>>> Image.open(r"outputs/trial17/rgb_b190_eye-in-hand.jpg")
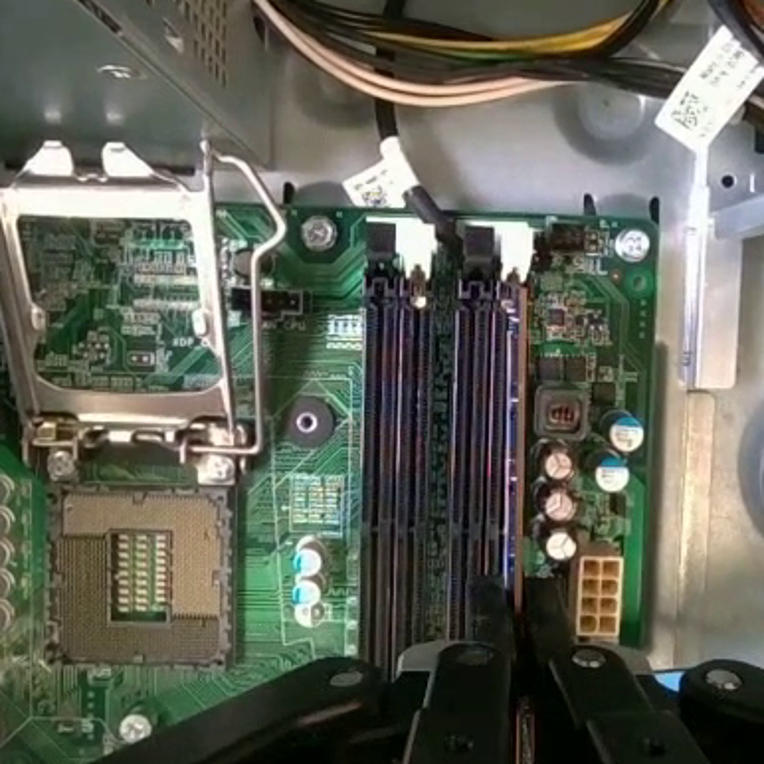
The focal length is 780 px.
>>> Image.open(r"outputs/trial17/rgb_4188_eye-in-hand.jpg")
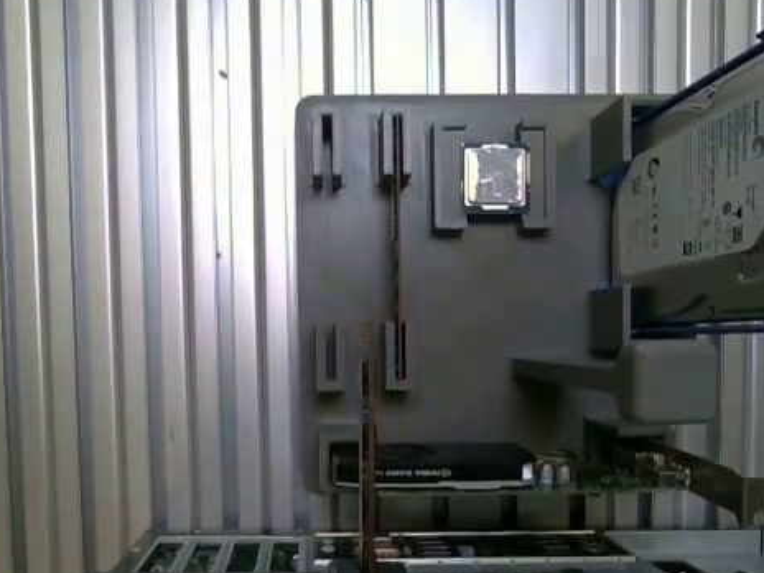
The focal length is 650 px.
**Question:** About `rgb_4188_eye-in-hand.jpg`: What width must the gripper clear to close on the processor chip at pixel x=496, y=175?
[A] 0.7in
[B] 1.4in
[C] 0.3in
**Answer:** [B]

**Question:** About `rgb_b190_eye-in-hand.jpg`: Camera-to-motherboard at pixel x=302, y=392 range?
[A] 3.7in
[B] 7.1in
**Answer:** [B]

